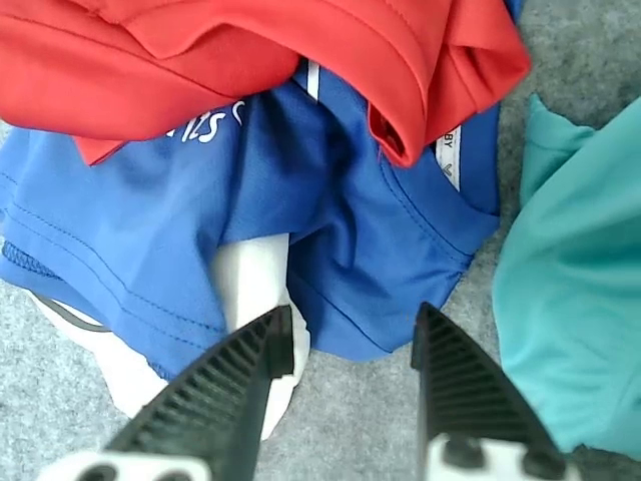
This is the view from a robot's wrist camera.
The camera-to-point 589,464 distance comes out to twenty centimetres.
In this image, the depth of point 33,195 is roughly twenty centimetres.
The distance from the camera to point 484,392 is nine centimetres.
